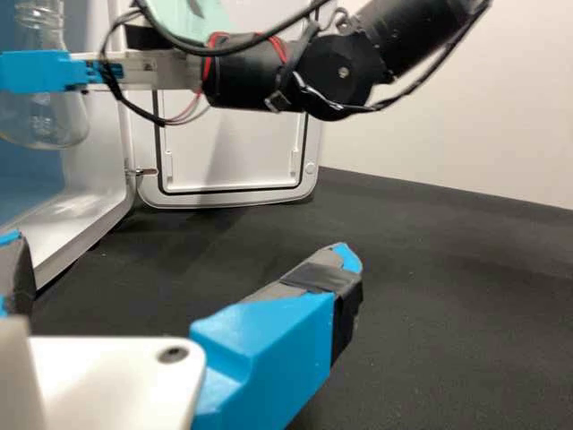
Query: Tell me how far into the scene the spot at pixel [138, 262] sits, measured from the camera. Measure in centimetres.
Result: About 44.8cm.
Query: Tell me how far into the scene the spot at pixel [523, 284] sits, measured from the camera. Measure in centimetres.
Result: About 47.1cm.
Query: Tell me how far into the scene the spot at pixel [441, 98] sits, measured from the camera. Measure in centimetres.
Result: About 71.5cm.
Query: Tell me how far into the scene the spot at pixel [480, 38] sits, measured from the camera. Measure in centimetres.
Result: About 66.6cm.
Query: Tell me how far into the scene the spot at pixel [520, 319] sits, measured from the camera. Measure in centimetres.
Result: About 40.9cm.
